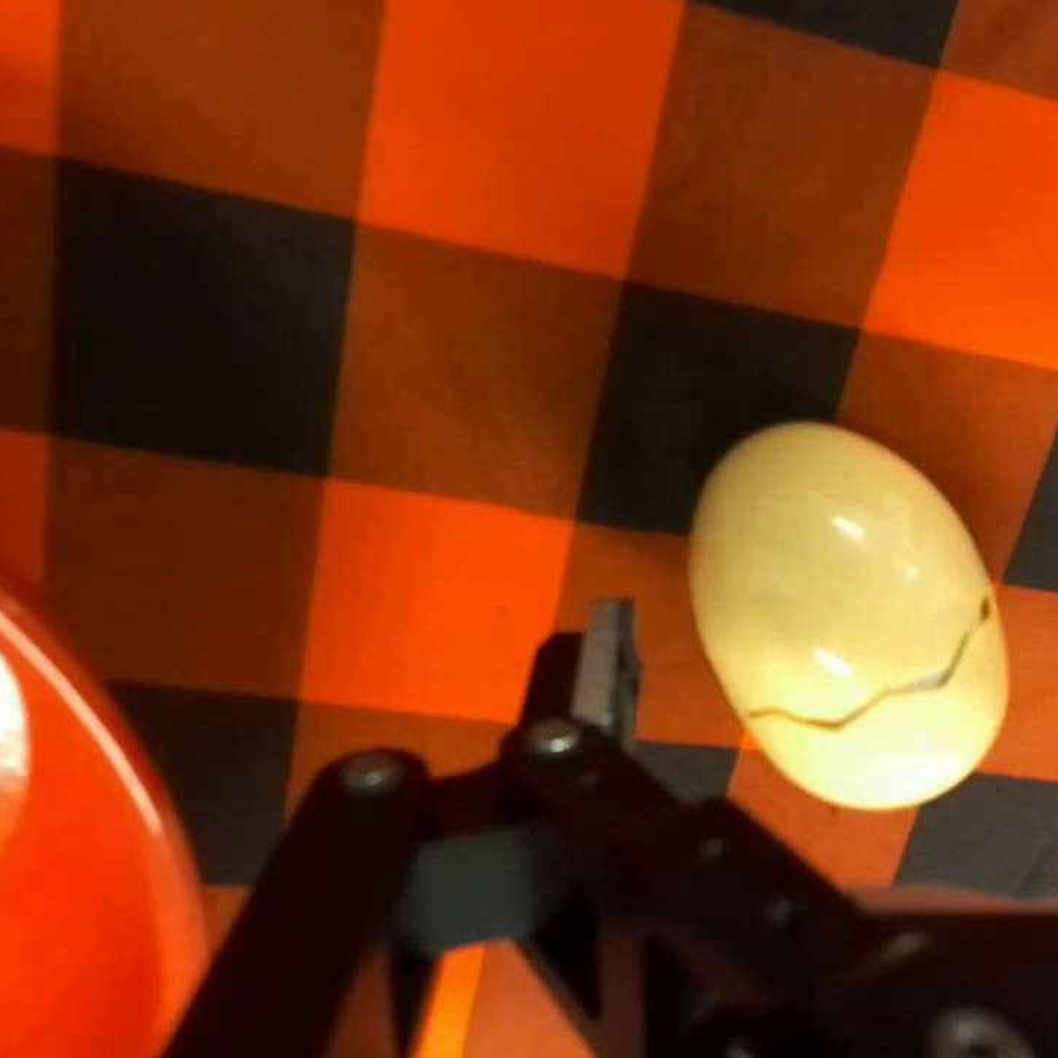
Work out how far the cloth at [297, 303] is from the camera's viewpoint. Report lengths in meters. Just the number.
0.158
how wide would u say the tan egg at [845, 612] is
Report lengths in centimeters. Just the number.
4.3
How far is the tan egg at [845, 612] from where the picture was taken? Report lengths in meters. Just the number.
0.153
